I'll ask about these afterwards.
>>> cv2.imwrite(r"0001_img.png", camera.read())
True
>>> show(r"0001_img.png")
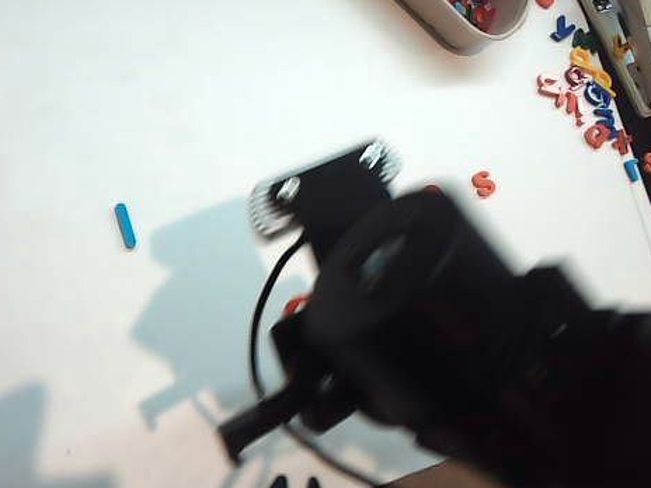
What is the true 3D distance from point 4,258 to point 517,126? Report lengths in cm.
The distance is about 45.4 cm.

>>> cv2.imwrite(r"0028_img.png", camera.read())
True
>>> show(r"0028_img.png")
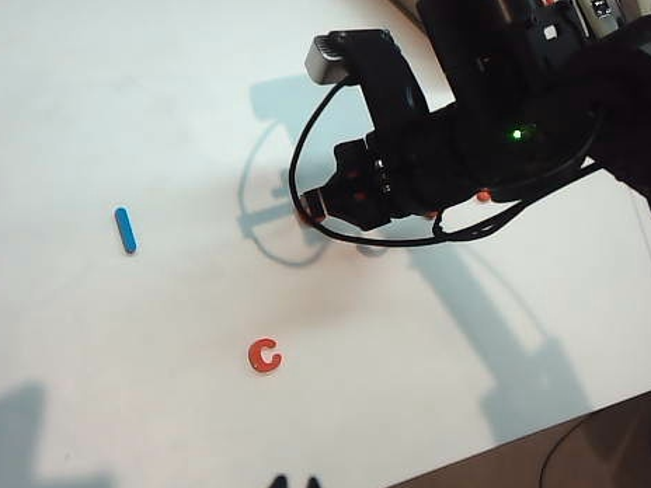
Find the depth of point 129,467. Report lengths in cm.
That's 41.2 cm.

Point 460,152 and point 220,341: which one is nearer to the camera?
It looks like point 460,152 is nearer.

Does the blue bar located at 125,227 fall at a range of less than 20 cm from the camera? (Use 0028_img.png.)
no

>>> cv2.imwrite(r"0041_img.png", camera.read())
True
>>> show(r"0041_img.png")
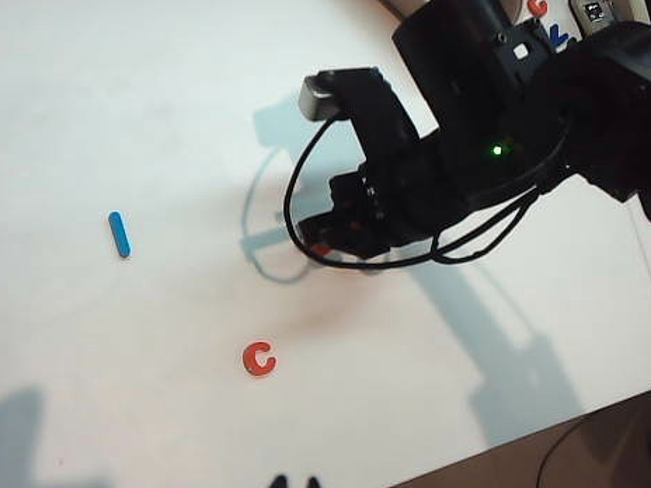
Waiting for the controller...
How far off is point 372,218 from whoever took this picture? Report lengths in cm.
Its depth is about 41.2 cm.

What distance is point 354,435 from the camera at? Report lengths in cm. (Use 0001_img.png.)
Roughly 47.3 cm.

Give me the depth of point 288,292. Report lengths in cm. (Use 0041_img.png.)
48.5 cm.

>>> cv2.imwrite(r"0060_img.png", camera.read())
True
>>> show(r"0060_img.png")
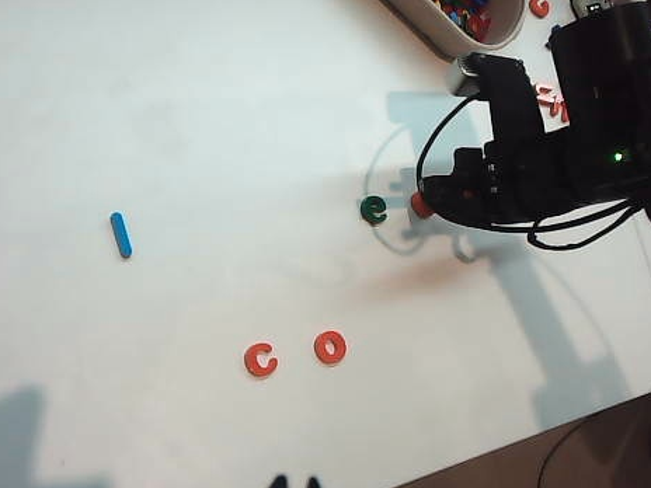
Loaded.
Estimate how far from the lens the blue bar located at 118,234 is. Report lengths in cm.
Its depth is about 44.4 cm.

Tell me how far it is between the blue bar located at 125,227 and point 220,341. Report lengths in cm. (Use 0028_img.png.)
It's about 10.2 cm.

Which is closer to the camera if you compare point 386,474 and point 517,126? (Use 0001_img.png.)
Point 386,474, it seems.

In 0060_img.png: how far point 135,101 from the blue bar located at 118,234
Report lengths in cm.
Close to 10.5 cm.

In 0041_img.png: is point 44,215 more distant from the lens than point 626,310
no

